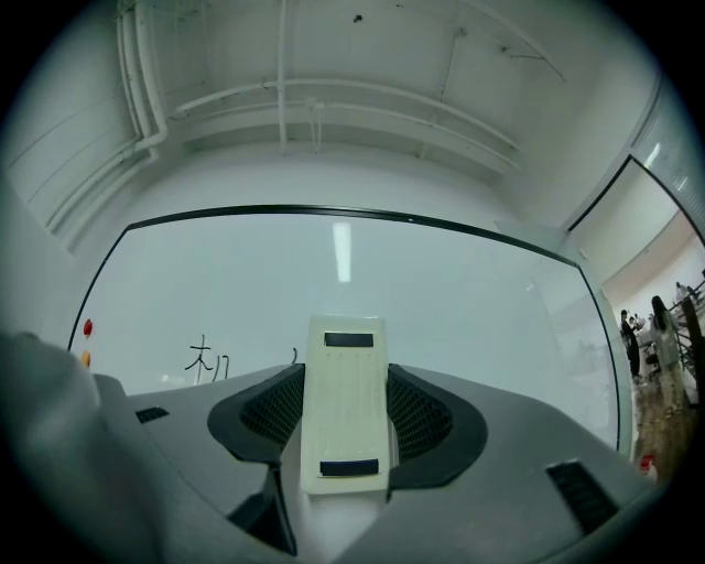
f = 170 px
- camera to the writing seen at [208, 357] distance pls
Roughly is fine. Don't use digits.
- Eleven centimetres
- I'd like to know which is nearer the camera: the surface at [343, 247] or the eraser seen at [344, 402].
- The eraser seen at [344, 402]
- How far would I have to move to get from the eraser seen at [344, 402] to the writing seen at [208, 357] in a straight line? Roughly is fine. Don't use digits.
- Twelve centimetres
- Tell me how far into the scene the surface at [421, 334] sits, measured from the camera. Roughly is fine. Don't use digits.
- Fourteen centimetres
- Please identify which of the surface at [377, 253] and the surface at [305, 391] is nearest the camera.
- The surface at [305, 391]
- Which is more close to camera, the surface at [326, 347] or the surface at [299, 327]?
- The surface at [326, 347]
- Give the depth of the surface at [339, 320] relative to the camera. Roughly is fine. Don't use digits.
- Twelve centimetres
